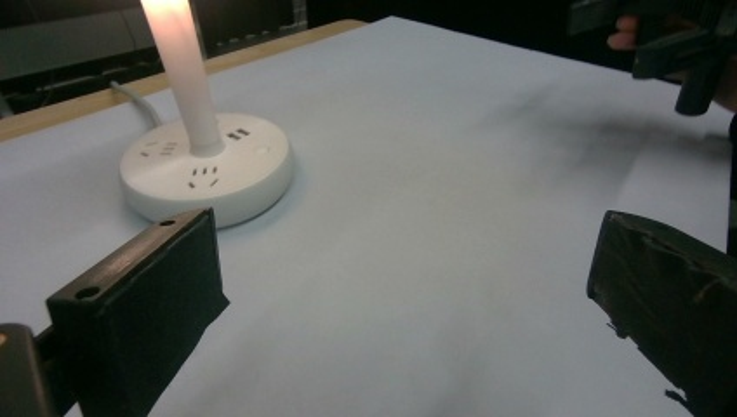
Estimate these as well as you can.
1. The spot at <565, 70> — depth (centimetres)?
50.9 centimeters
2. Quick one: depth of the spot at <221, 379> (centimetres)?
17.4 centimeters
3. Looking at this photo, what's the depth of the spot at <666, 195> (centimetres)?
30.0 centimeters
4. Distance between the spot at <666, 195> and the spot at <221, 379> please
[centimetres]
34.5 centimeters
5. The spot at <685, 155> and the spot at <79, 313>: which of them is farther from the lens?
the spot at <685, 155>
6. Say how much deeper the spot at <82, 205> sits than the spot at <487, 377>. [centimetres]
8.1 centimeters
7. The spot at <565, 70> from the spot at <82, 205>, distance (centimetres)?
56.3 centimeters
